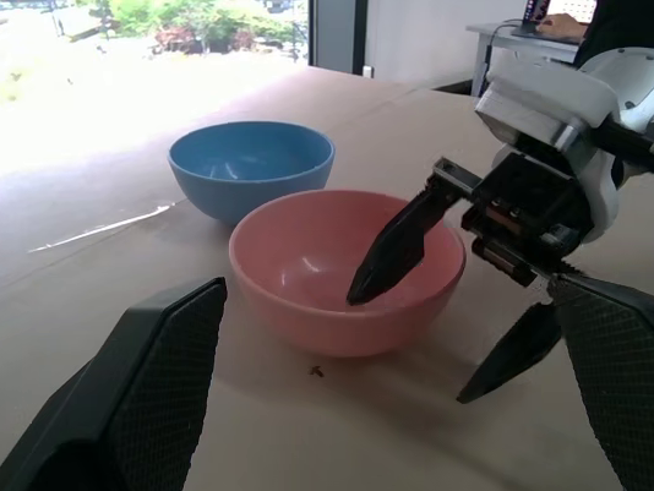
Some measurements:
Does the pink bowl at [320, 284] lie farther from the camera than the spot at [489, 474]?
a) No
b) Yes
b) Yes
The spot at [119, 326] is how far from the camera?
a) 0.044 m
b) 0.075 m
b) 0.075 m
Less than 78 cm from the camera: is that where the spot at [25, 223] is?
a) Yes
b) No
a) Yes
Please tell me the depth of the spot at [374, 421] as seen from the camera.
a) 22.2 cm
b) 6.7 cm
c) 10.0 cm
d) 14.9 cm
a) 22.2 cm
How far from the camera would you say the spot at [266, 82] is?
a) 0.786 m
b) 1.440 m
a) 0.786 m
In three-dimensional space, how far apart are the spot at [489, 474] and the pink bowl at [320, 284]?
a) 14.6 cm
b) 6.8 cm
a) 14.6 cm
